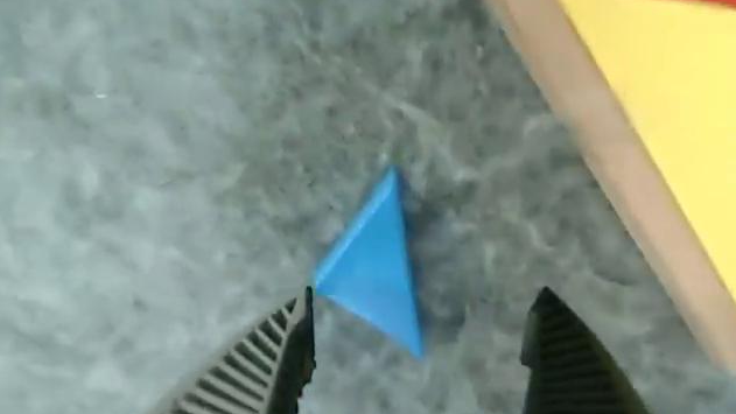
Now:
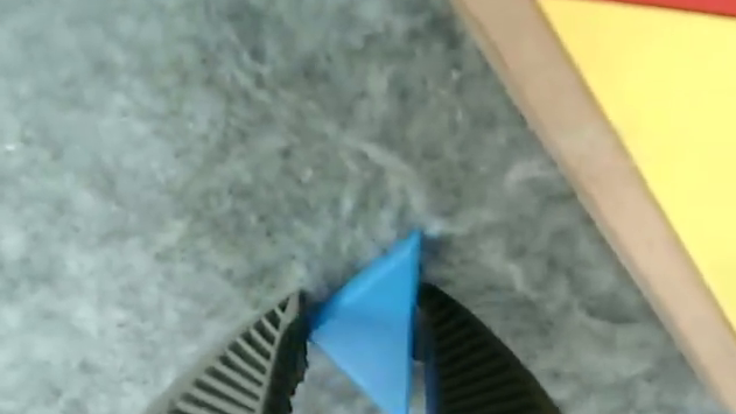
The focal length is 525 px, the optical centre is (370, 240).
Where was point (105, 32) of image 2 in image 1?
[191, 1]
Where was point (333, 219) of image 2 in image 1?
[369, 172]
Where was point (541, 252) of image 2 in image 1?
[552, 212]
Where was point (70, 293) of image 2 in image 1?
[135, 230]
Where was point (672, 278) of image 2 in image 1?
[669, 233]
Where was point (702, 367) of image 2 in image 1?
[699, 323]
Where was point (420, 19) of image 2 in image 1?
[453, 0]
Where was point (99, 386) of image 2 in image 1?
[149, 322]
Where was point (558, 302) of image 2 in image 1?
[568, 259]
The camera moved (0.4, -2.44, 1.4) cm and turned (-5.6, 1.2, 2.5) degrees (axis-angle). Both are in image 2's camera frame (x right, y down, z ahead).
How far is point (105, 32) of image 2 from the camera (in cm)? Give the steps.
Match in image 1: (191, 1)
Lens distortion: small
With the camera's turn undone = (191, 1) rotated by (5.6, -1.2, -2.5) degrees = (157, -57)
Parallax in y = -57 − 32 = -89 px
Pixels from centre = -57 − 240 = -297 px
Depth = (focal length × move down − pixels from centre × move ahead) ÷ parallax = (525 × (-2.44) − (-297) × 1.4) ÷ (-89) = (-1281 − (-415.8)) ÷ (-89) = -865.2 ÷ (-89) = 9.7 cm
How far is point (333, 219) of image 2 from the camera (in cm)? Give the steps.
Match in image 1: (369, 172)
Lens distortion: small
With the camera's turn undone = (369, 172) rotated by (5.6, -1.2, -2.5) degrees = (354, 119)
Parallax in y = 119 − 219 = -100 px
Pixels from centre = 119 − 240 = -121 px
Depth = (focal length × move down − pixels from centre × move ahead) ÷ parallax = (525 × (-2.44) − (-121) × 1.4) ÷ (-100) = (-1281 − (-169.4)) ÷ (-100) = -1111.6 ÷ (-100) = 11.1 cm
